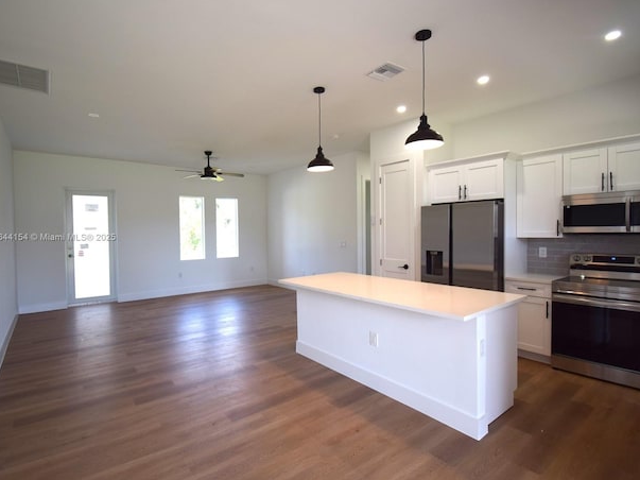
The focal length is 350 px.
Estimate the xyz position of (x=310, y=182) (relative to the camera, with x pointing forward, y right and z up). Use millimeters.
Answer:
(7476, -209, 1252)

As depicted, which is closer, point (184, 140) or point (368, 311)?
point (368, 311)

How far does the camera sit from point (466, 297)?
8.59 ft

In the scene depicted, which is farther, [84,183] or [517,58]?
[84,183]

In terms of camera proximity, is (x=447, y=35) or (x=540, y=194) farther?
(x=540, y=194)

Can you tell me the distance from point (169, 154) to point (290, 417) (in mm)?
5393

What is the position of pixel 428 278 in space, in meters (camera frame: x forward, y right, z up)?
(4.38, 1.37, -0.49)

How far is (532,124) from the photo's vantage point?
4067 mm

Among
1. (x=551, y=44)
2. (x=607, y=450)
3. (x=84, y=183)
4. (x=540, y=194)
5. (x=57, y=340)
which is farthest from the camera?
(x=84, y=183)

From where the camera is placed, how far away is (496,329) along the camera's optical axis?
2.54 metres

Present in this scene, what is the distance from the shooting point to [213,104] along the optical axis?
3.90 meters

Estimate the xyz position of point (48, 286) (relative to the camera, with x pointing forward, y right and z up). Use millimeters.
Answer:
(6266, -4923, -835)

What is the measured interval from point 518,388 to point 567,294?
3.38ft

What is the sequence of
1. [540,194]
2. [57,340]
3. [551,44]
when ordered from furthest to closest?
[57,340] > [540,194] > [551,44]

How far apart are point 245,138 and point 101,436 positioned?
13.7 ft

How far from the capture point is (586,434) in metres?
2.39

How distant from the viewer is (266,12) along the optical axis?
7.46 feet

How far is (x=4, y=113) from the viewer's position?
4.09 metres

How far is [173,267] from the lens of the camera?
7662 mm

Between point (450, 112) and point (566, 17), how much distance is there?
6.23ft

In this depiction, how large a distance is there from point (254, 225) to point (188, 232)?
1.64m

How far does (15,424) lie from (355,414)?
2566 mm

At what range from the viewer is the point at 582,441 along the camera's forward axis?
232 centimetres
